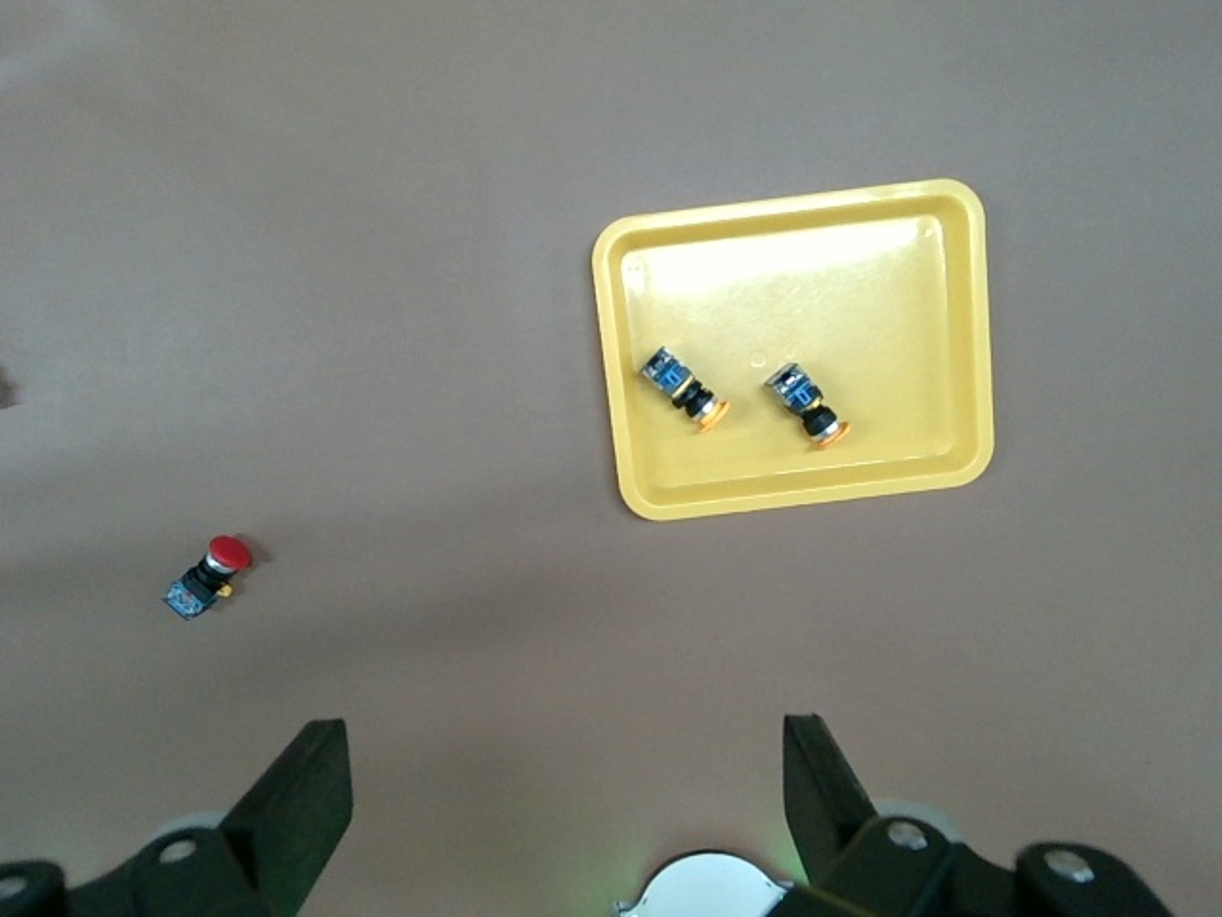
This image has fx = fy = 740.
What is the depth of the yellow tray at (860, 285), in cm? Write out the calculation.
Actual size ≈ 33.4 cm
Edges: (605, 373), (988, 327)
Size in pixels = √((988 − 605)² + (373 − 327)²) = 386 px
Distance from the camera = focal length × actual size ÷ size in pixels = 740 × 33.4 ÷ 386 = 64.0 cm
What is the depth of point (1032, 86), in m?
0.626
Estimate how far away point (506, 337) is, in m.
0.666
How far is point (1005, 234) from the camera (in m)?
0.645
